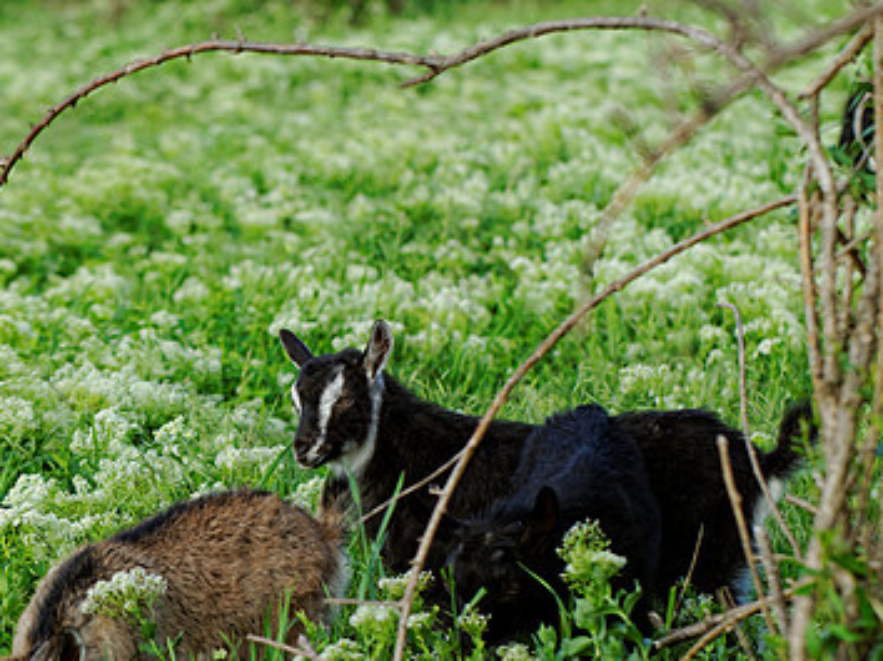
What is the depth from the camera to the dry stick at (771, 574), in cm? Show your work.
Opposite edges: (757, 526), (785, 636)
Real size across the view ≈ 23.1 cm
Size in pixels = √((785 − 757)² + (636 − 526)²) = 114 px
Focal length ≈ 2810 px
Depth = focal length × real size ÷ size in pixels = 2810 × 23.1 ÷ 114 = 569.4 cm
